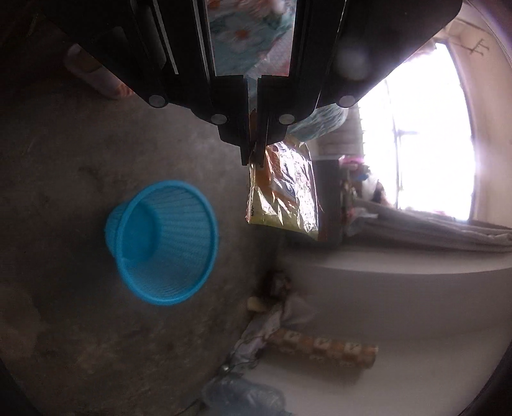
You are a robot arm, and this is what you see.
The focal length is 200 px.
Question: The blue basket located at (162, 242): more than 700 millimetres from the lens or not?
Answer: no

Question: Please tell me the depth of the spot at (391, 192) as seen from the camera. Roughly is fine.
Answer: 2021 millimetres

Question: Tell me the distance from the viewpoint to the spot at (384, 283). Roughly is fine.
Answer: 980 millimetres

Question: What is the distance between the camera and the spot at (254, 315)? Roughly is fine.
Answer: 1062 millimetres

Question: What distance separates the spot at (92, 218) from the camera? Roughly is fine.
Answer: 388 millimetres

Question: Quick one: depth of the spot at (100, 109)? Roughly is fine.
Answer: 375 millimetres

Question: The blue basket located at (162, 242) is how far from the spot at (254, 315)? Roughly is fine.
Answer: 820 millimetres

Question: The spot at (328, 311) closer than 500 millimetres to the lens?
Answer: no

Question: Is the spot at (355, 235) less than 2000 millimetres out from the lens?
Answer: yes

